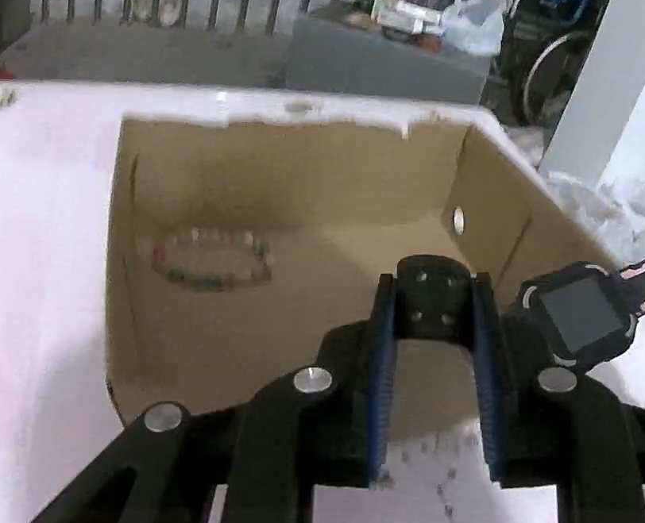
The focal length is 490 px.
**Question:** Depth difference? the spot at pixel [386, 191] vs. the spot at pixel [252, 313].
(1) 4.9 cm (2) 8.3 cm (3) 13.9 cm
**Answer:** 2

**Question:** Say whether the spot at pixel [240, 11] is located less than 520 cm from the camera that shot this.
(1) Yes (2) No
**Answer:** 1

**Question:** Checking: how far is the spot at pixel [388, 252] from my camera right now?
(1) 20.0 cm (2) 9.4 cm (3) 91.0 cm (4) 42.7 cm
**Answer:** 4

